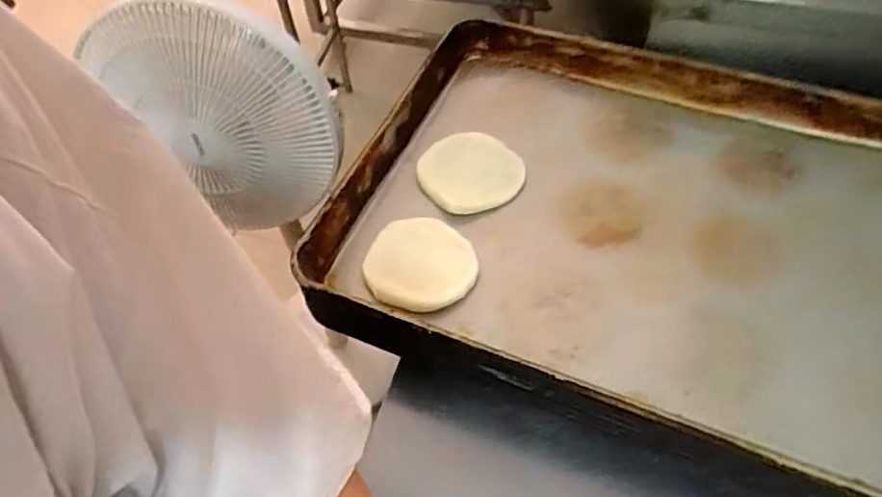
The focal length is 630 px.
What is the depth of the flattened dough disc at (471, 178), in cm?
67.2
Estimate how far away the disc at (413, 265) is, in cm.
59.5
